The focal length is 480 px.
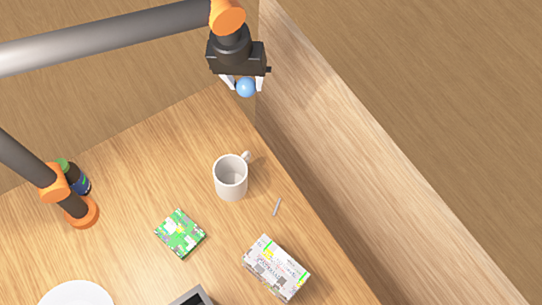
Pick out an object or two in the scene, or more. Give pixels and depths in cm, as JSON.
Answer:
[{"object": "mug", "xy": [231, 174], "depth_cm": 108.3}, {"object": "ball", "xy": [246, 86], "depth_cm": 89.4}, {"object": "box", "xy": [275, 268], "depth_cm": 92.4}]

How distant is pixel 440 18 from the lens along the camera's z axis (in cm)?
250.0

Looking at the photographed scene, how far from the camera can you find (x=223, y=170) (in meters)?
1.060

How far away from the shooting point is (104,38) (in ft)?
1.943

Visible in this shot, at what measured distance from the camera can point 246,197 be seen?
1066 millimetres

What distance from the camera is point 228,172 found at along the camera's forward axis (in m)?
1.082

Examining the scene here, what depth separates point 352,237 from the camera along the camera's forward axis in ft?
4.247

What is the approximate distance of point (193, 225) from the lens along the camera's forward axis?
100.7 centimetres

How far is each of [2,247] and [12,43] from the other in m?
0.609

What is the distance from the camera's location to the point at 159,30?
0.621 meters

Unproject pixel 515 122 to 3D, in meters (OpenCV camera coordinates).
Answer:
(1.136, -0.137, 2.259)

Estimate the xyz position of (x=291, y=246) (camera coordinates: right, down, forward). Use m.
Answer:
(0.044, 0.203, 1.025)
